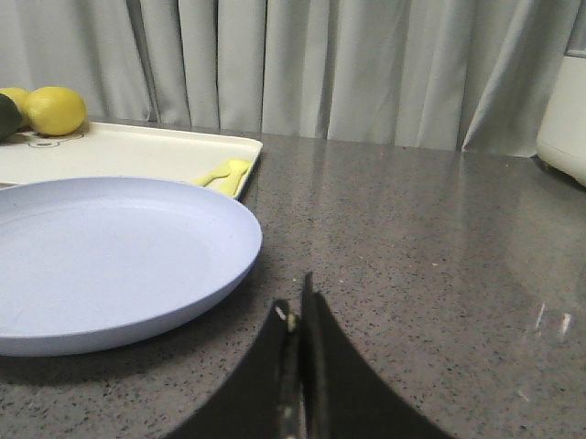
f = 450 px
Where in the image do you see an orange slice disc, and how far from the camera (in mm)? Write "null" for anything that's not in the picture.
null

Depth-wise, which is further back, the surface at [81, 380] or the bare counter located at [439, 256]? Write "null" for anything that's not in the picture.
The bare counter located at [439, 256].

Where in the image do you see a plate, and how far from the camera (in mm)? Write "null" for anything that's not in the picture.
[109, 256], 334mm

